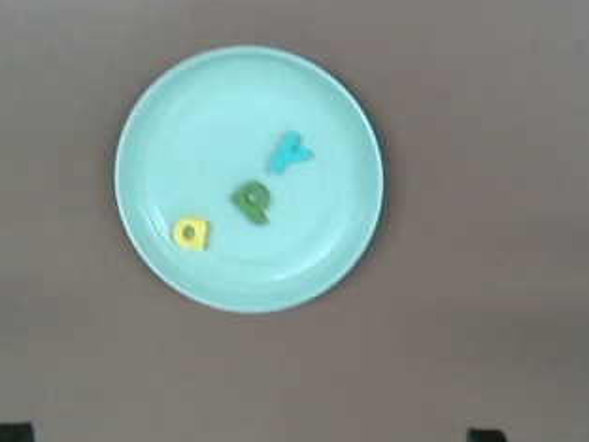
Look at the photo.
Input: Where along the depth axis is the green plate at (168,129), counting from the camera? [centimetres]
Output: The camera is 55.2 centimetres from the green plate at (168,129).
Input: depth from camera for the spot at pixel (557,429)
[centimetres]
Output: The depth is 59.5 centimetres.
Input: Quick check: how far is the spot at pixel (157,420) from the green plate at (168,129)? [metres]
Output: Roughly 0.244 metres in a straight line.
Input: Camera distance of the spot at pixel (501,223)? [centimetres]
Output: I'd say 55.9 centimetres.
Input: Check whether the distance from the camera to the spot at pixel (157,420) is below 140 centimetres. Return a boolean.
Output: True
